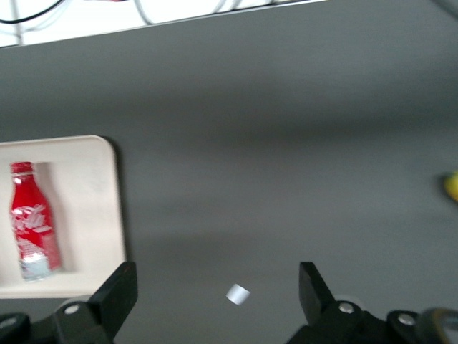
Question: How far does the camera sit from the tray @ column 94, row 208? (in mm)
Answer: 454

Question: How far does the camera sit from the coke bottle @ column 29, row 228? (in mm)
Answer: 418

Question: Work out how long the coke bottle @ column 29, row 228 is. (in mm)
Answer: 182

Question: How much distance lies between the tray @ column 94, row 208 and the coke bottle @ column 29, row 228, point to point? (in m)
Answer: 0.093

